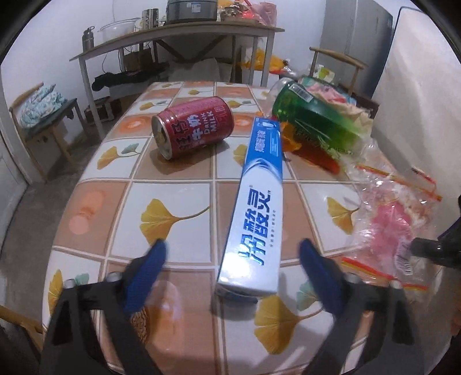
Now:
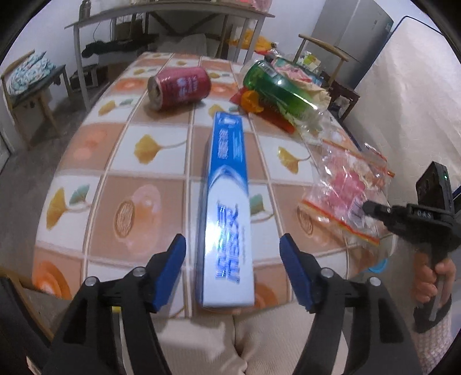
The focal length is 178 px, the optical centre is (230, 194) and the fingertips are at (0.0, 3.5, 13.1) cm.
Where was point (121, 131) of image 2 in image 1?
[123, 194]
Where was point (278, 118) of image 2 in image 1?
[319, 155]
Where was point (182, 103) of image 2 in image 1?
[199, 148]
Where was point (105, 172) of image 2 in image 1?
[105, 257]
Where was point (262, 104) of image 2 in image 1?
[297, 138]
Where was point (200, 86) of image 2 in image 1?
[219, 124]
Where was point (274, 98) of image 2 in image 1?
[314, 131]
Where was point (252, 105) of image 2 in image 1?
[289, 143]
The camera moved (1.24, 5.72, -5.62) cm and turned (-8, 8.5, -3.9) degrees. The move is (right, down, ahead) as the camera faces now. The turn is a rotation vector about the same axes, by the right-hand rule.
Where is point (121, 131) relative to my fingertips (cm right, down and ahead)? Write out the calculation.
Match in image 1: (123, 194)
Lens distortion: too large to triangulate
Depth ≈ 20.8 cm
Right of the camera ≈ -15.6 cm
Down from the camera ≈ -8.9 cm
From the fingertips = (right, down, depth) − fingertips = (-15.6, -8.9, 20.8) − (0.0, 3.5, 13.1) = (-15.6, -12.4, 7.7) cm
Would the fingertips close on that exact spot? no
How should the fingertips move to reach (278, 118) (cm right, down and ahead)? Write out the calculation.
Match in image 1: (319, 155)
Lens distortion: too large to triangulate
Depth ≈ 30.8 cm
Right of the camera ≈ 9.2 cm
Down from the camera ≈ -14.4 cm
From the fingertips = (right, down, depth) − fingertips = (9.2, -14.4, 30.8) − (0.0, 3.5, 13.1) = (9.2, -17.9, 17.7) cm
Would the fingertips close on that exact spot? no
